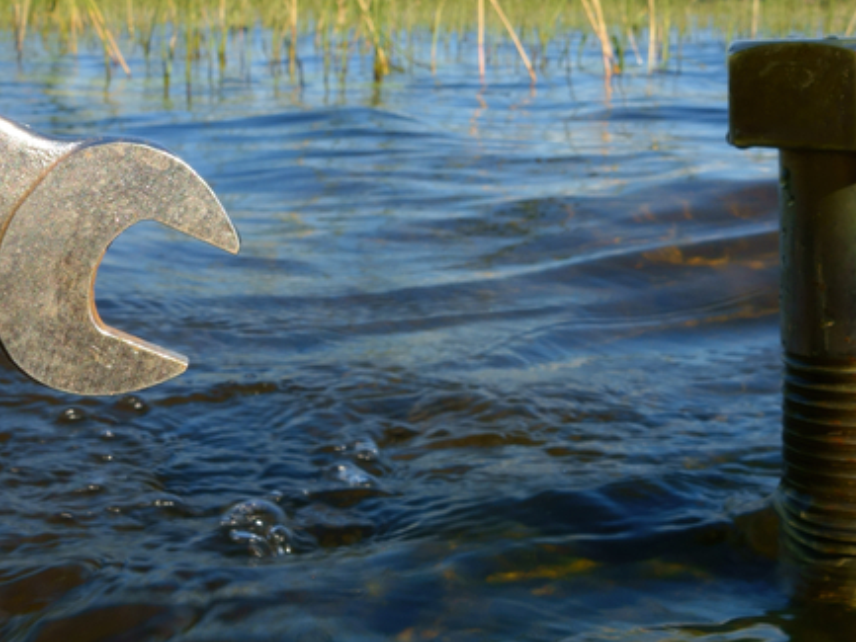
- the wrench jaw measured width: 37 mm
